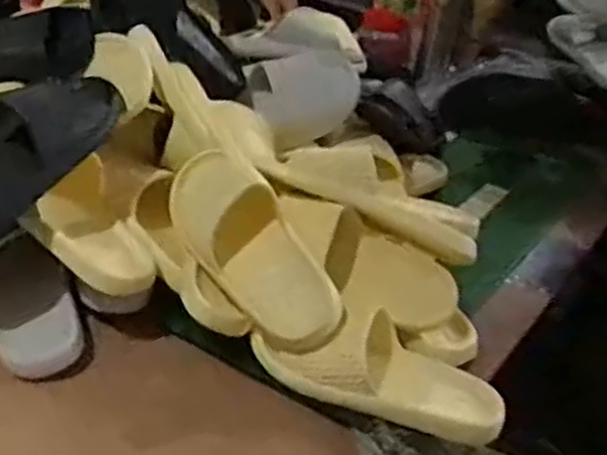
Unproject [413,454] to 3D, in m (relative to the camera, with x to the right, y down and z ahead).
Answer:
(0.106, 0.219, 0.776)

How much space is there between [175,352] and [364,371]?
0.19 m

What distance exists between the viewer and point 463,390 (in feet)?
2.62

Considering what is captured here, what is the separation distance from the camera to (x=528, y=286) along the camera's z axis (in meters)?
1.13

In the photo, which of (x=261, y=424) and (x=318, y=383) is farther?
(x=318, y=383)

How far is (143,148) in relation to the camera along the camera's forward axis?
104.5cm

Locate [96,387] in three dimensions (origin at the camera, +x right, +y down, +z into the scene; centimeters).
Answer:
(-20.4, 15.7, 77.9)

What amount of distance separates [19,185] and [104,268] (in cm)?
13.4

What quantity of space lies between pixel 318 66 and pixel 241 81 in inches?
4.32

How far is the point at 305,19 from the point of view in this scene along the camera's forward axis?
4.137 feet

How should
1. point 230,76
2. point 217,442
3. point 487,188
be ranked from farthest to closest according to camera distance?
point 487,188 > point 230,76 > point 217,442

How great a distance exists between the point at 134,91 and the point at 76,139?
0.347ft

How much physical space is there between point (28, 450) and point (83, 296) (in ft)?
0.68

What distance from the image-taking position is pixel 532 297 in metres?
1.09

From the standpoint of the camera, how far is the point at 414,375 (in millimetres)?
805

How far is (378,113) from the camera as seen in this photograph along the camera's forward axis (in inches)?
46.88

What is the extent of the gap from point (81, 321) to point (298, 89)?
1.474 feet

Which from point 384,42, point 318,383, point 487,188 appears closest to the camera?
point 318,383

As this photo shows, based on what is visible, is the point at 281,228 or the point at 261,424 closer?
the point at 261,424

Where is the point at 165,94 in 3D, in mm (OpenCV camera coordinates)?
(-170, -165, 982)

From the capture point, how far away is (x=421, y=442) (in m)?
0.80

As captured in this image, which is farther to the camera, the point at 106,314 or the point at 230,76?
the point at 230,76

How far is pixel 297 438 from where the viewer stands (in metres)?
0.72
